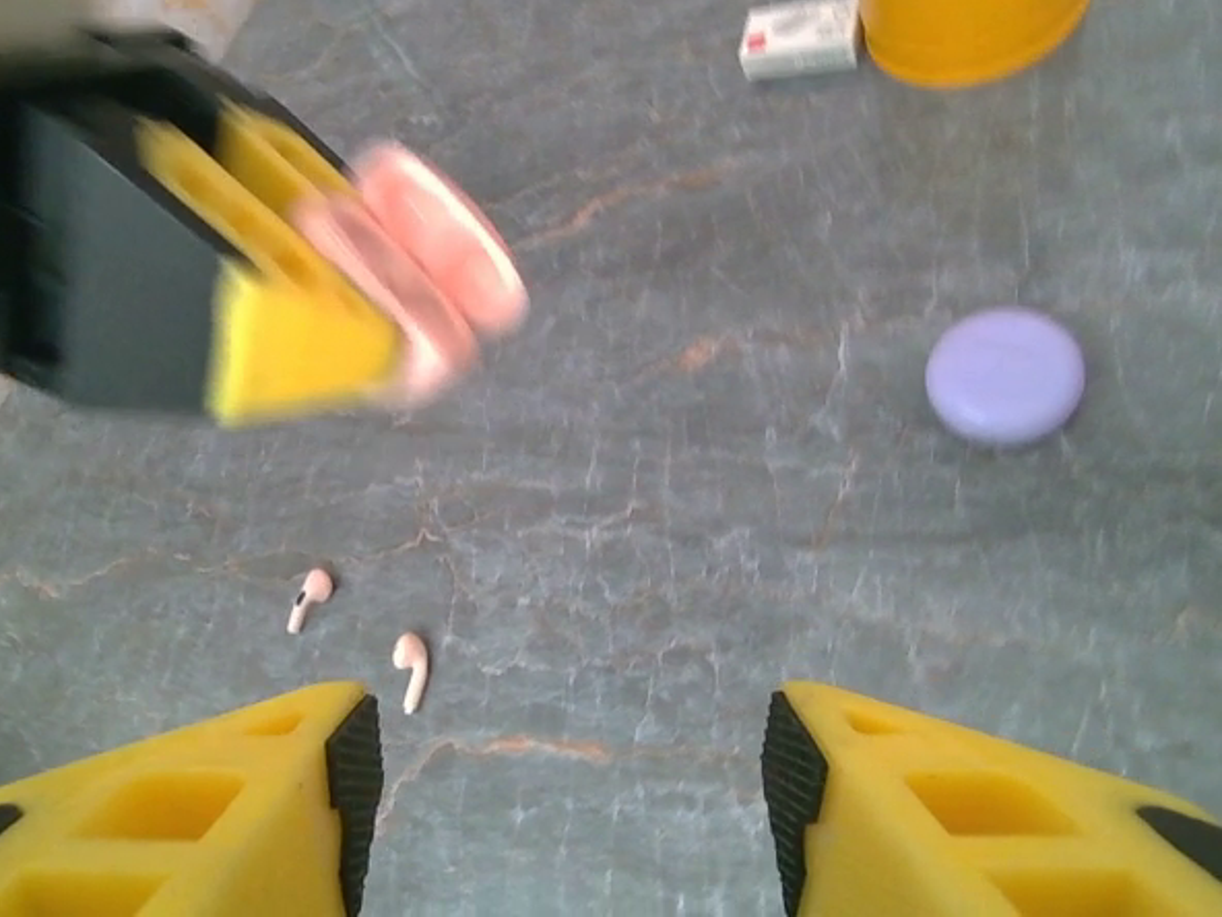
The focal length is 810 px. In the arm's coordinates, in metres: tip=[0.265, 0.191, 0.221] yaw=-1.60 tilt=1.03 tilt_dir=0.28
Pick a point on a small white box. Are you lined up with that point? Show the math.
Small white box: pixel (799, 34)
Where the gripper would land, going straight down: (867, 802)
Error right in the image ~ 0.028 m (measured parallel to the ground, though from here the point appears left of the landing spot)
Error up in the image ~ 0.331 m
Image right, in the arm's axes = (cos(yaw), sin(yaw)) = (cos(-1.60), sin(-1.60)) = (-0.029, -1.000)
Image up, in the arm's axes = (-sin(yaw), cos(yaw)) = (1.000, -0.029)
Move = error right * image right + error up * image up = 0.028 * (-0.029, -1.000) + 0.331 * (1.000, -0.029) = (0.330, -0.038) m
New position = tip + move = (0.265, 0.191) + (0.330, -0.038) = (0.595, 0.153) m
Length of the move = sqrt(0.330**2 + (-0.038)**2) = 0.332 m
Lined up (within 0.02 m)? 0.332 >= 0.02, so no
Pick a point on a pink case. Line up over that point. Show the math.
Pink case: pixel (422, 283)
Where the gripper would land, going straight down: (867, 802)
Error right in the image ~ -0.052 m
Error up in the image ~ 0.101 m
Image right, in the arm's axes = (cos(yaw), sin(yaw)) = (cos(-1.60), sin(-1.60)) = (-0.029, -1.000)
Image up, in the arm's axes = (-sin(yaw), cos(yaw)) = (1.000, -0.029)
Move = error right * image right + error up * image up = -0.052 * (-0.029, -1.000) + 0.101 * (1.000, -0.029) = (0.103, 0.049) m
New position = tip + move = (0.265, 0.191) + (0.103, 0.049) = (0.368, 0.240) m
Length of the move = sqrt(0.103**2 + 0.049**2) = 0.114 m
Already lined up (within 0.02 m)? 0.114 >= 0.02, so no
